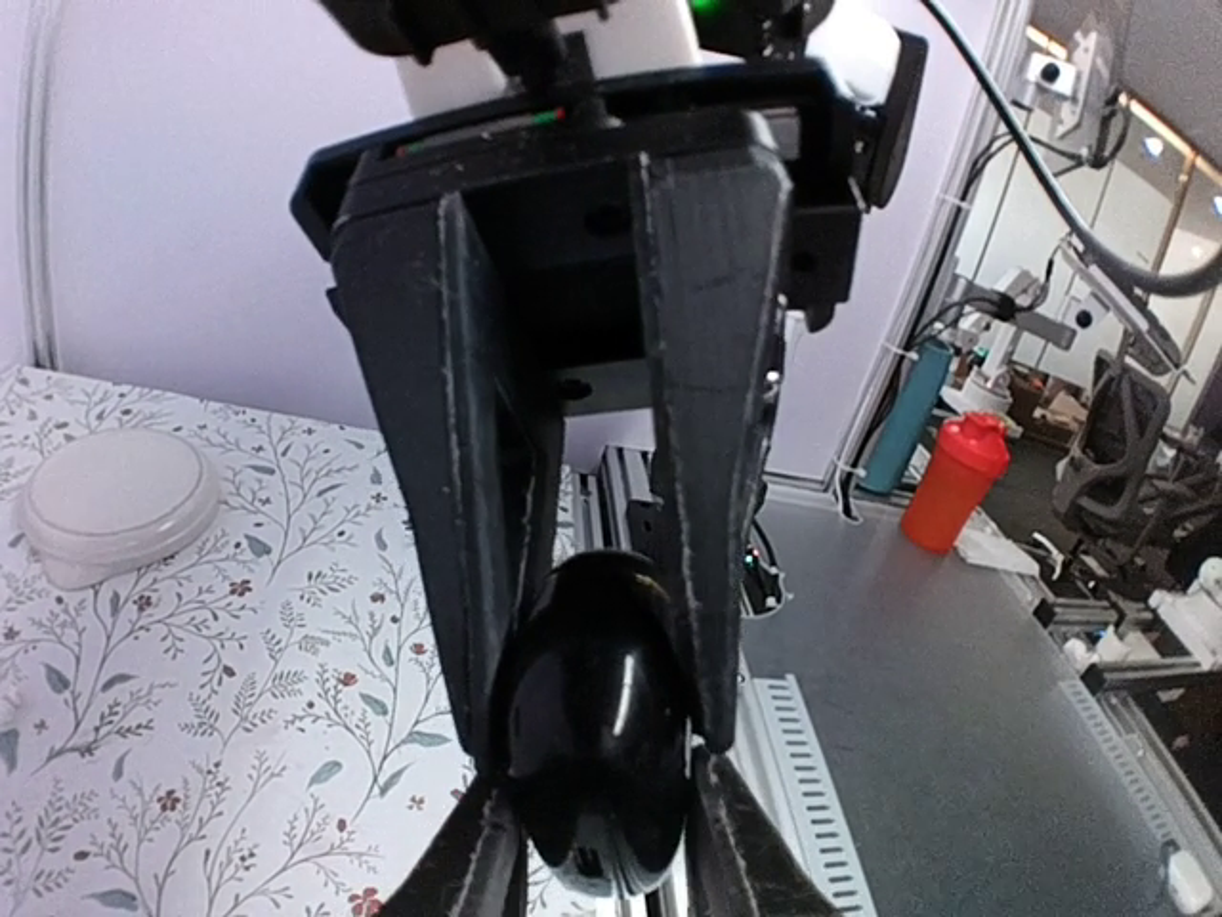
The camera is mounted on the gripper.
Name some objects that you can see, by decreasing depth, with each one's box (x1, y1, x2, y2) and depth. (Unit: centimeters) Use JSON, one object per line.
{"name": "black office chair", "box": [1052, 353, 1170, 543], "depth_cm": 201.7}
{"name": "red shaker bottle", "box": [901, 413, 1010, 554], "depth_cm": 64.8}
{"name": "white round container", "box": [17, 430, 220, 590], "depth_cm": 40.2}

